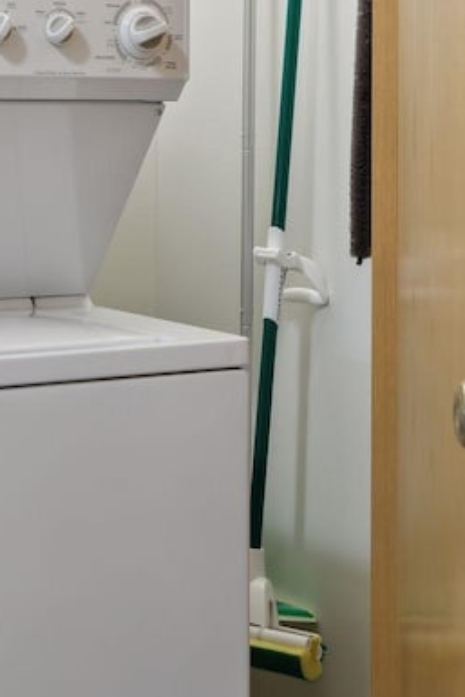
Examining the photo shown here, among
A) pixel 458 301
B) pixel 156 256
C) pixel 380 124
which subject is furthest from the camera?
pixel 156 256

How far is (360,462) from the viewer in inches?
102

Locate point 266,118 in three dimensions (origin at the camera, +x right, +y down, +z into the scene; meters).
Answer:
(0.06, -0.42, 2.81)

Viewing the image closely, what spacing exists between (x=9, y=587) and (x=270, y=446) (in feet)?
3.68

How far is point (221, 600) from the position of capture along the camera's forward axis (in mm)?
1965

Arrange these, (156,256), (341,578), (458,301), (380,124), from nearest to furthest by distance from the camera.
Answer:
(458,301) → (380,124) → (341,578) → (156,256)

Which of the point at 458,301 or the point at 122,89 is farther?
the point at 122,89

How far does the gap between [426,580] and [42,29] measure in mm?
830

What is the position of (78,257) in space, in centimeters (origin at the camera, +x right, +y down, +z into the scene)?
(-22, -13, 221)

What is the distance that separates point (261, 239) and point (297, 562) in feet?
1.92

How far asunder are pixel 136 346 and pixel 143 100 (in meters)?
0.40

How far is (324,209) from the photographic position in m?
2.65

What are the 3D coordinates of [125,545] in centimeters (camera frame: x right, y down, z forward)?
(-13, 23, 187)

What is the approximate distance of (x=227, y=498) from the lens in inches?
76.8

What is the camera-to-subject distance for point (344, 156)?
8.50 feet

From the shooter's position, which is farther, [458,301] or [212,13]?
[212,13]

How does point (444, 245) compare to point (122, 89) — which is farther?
point (122, 89)

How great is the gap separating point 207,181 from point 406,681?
1403 millimetres

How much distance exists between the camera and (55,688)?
1.83m

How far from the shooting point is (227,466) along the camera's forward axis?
6.39 feet

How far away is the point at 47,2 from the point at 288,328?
960 millimetres

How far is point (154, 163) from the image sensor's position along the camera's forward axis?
3.18 m

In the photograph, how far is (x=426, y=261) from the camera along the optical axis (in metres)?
1.68
